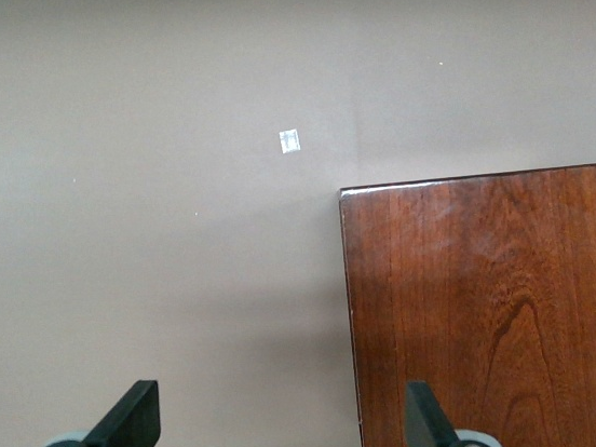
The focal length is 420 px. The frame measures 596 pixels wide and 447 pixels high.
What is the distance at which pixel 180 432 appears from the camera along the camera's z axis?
24.30 inches

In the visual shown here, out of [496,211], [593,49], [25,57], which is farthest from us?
[25,57]

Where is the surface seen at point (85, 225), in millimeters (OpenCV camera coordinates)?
(-304, 3, 605)

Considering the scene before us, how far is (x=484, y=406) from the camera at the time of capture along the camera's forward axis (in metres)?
0.374

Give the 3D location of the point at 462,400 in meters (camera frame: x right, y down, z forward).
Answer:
(0.151, 0.162, 0.375)

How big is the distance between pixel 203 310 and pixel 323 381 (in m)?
0.201

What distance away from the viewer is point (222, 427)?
24.10 inches

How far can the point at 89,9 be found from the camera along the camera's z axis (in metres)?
0.584

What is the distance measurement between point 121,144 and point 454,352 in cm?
50.2

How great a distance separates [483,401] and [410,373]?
0.235 feet

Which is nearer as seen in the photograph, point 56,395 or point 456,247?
point 456,247

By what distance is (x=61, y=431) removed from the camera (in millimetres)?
630

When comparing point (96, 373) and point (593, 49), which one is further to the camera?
point (96, 373)

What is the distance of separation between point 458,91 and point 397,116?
0.283ft

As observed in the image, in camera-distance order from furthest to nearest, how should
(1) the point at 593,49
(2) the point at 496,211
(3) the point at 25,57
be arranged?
(3) the point at 25,57
(1) the point at 593,49
(2) the point at 496,211

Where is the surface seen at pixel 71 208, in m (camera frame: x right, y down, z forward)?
(-0.324, -0.021, 0.605)

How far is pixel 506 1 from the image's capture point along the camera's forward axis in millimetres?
544

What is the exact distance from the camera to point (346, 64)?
564mm

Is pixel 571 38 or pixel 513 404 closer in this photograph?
pixel 513 404

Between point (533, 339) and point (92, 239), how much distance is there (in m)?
0.568

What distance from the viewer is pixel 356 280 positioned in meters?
0.374

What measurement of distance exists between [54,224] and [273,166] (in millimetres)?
328

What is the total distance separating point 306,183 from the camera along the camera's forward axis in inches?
22.81
